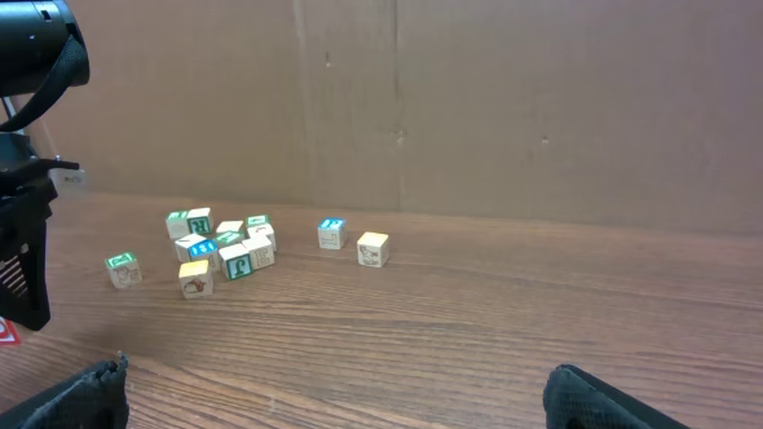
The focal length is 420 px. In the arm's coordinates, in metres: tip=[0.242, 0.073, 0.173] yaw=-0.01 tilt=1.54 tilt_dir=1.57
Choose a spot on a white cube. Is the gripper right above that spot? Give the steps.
White cube: at (373, 243)
Going straight down, the gripper lands: below the image
Gap right in the image ≈ 0.017 m
Gap up in the image ≈ 0.366 m
Image right, in the arm's axes = (cos(yaw), sin(yaw)) = (cos(-0.01), sin(-0.01)) = (1.000, -0.010)
Image up, in the arm's axes = (-sin(yaw), cos(yaw)) = (0.010, 1.000)
Move = gap right × image right + gap up × image up = 0.017 × (1.000, -0.010) + 0.366 × (0.010, 1.000) = (0.021, 0.366) m
Target = tip + move = (0.242, 0.073) + (0.021, 0.366) = (0.263, 0.439) m
Distance to move = √(0.021² + 0.366²) = 0.367 m
Lined up (within 0.02 m)? 0.367 ≥ 0.02, so no
